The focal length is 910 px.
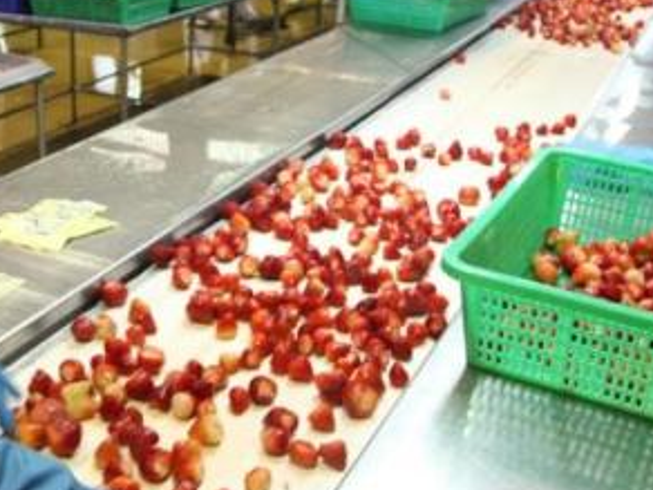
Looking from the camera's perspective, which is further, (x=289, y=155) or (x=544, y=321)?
(x=289, y=155)

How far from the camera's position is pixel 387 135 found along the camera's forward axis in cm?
336

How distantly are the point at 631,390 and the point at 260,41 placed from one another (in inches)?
295

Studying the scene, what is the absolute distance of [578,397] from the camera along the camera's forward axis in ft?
5.67

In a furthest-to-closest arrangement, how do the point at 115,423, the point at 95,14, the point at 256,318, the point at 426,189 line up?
the point at 95,14
the point at 426,189
the point at 256,318
the point at 115,423

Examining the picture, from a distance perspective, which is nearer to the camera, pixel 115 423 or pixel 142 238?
pixel 115 423

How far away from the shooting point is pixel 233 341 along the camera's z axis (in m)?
1.93

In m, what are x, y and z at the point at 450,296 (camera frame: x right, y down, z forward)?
(0.28, 0.12, 2.17)

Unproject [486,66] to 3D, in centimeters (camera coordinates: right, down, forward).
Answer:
(75, -86, 448)

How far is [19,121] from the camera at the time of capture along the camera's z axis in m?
6.13

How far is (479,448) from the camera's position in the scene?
158 centimetres

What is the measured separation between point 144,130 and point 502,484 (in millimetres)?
1949

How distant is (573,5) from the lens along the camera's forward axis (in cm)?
589

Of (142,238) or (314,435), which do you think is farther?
(142,238)

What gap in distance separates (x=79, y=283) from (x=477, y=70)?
2862 millimetres

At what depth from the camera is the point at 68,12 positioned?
4.55 m

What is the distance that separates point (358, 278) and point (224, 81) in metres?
1.87

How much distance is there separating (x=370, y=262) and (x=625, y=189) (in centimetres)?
61

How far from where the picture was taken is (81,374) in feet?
5.55

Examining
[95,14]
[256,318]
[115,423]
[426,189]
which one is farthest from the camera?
[95,14]

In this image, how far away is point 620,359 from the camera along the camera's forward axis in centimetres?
165

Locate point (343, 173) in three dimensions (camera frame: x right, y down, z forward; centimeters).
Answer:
(5, -23, 297)

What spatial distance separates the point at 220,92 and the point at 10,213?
1.48 meters
